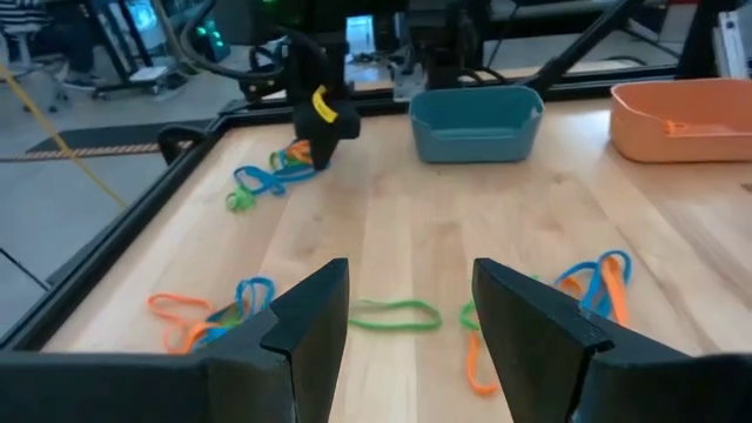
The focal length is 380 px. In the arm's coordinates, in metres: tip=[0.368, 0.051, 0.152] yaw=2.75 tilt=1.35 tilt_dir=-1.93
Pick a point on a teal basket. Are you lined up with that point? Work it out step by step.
Teal basket: at (476, 123)
Going straight down, the gripper lands: below the image
Offset right in the image ≈ 0.106 m
Offset up in the image ≈ 0.416 m
Image right, in the arm's axes = (cos(yaw), sin(yaw)) = (cos(2.75), sin(2.75)) = (-0.924, 0.382)
Image up, in the arm's axes = (-sin(yaw), cos(yaw)) = (-0.382, -0.924)
Move = offset right × image right + offset up × image up = 0.106 × (-0.924, 0.382) + 0.416 × (-0.382, -0.924) = (-0.257, -0.344) m
Target = tip + move = (0.368, 0.051) + (-0.257, -0.344) = (0.111, -0.293) m
Distance to move = √((-0.257)² + (-0.344)²) = 0.429 m
Lined up (within 0.02 m)? 0.429 ≥ 0.02, so no
